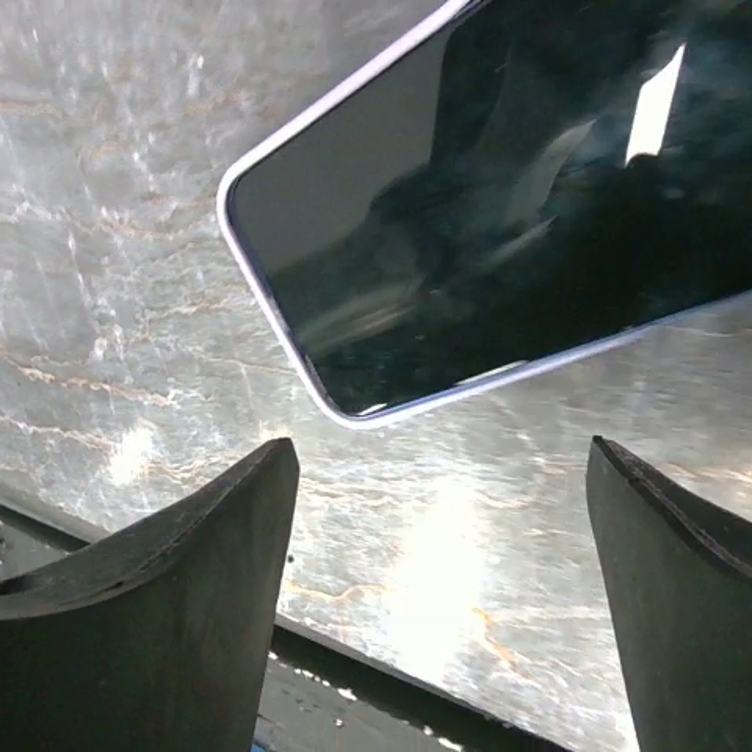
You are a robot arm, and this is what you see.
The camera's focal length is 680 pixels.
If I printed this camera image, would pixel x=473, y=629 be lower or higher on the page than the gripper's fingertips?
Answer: Pixel x=473, y=629 is lower in the camera image.
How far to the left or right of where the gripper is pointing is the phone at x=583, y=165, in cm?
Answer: Close to 3.0 centimeters right.
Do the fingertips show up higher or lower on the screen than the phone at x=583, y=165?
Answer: The fingertips are lower in the photo.
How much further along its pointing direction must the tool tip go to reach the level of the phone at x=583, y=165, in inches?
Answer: Close to 1.6 inches.
